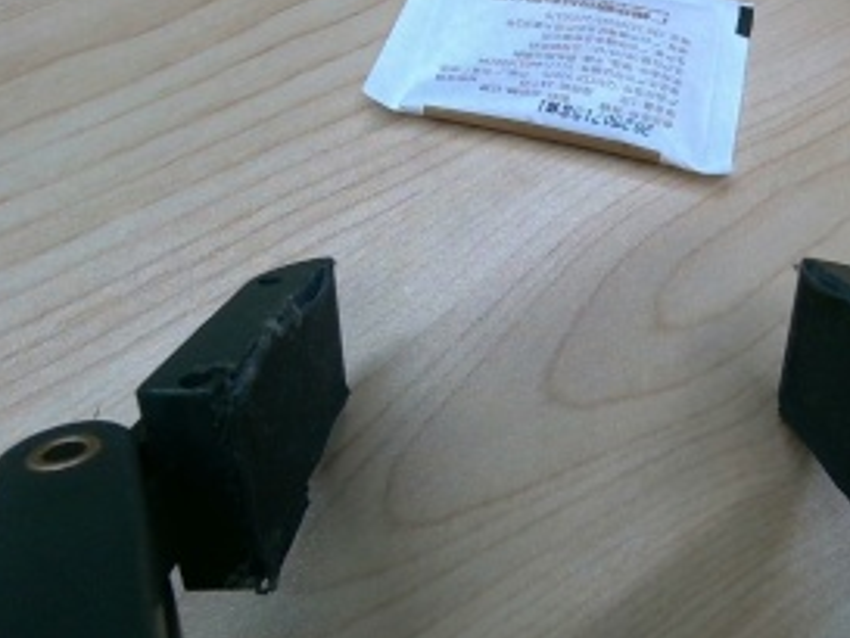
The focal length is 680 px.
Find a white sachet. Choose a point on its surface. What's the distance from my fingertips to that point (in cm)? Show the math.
Where the fingertips would meet: at (580, 336), depth ≈ 11.2 cm
White sachet: at (555, 51), depth ≈ 13.3 cm
Ahead = object depth − fingertip depth = 13.3 − 11.2 = 2.1 cm
Right of the fingertips ≈ -0.3 cm
Down from the fingertips ≈ -5.6 cm
Total distance = √(ahead² + right² + down²) = √(2.1² + (-0.3)² + (-5.6)²) = 6.0 cm
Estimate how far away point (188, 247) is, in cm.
11.4
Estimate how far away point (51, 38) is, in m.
0.135
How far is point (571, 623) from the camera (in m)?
0.090
